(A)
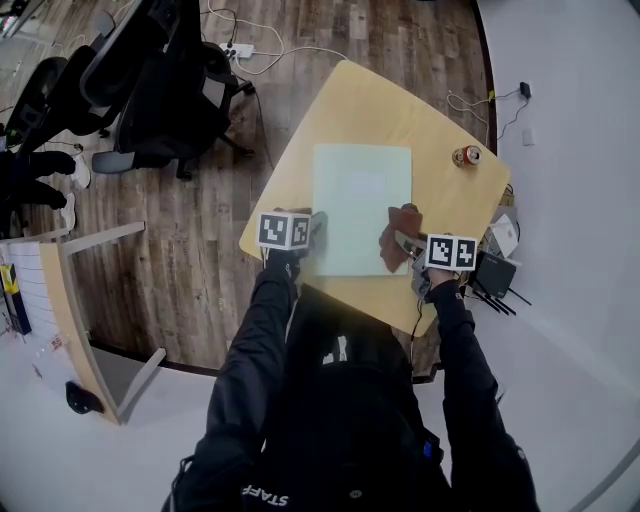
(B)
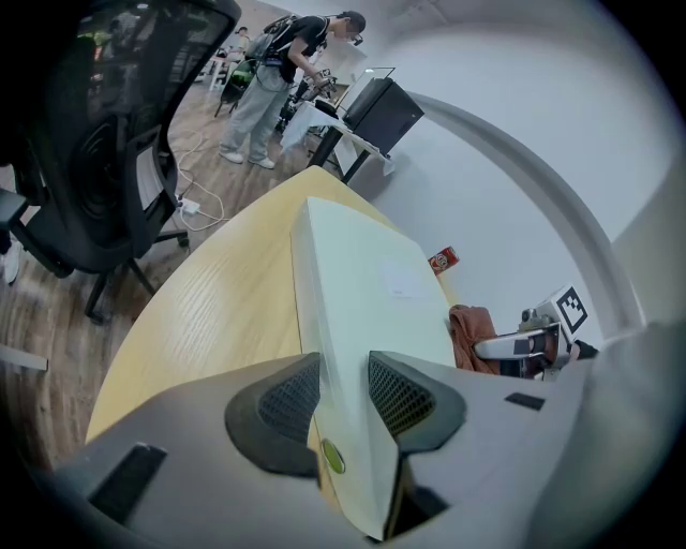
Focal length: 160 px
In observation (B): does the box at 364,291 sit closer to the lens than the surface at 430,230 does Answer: yep
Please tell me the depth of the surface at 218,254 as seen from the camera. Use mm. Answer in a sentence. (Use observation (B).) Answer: I'd say 134 millimeters.
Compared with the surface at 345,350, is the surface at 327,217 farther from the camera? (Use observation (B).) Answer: yep
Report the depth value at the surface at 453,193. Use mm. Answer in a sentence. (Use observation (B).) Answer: I'd estimate 953 millimeters.
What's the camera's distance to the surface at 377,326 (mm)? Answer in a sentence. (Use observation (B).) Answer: The surface at 377,326 sits about 126 millimeters away.
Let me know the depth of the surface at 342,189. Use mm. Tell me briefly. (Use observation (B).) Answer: Around 378 millimeters.
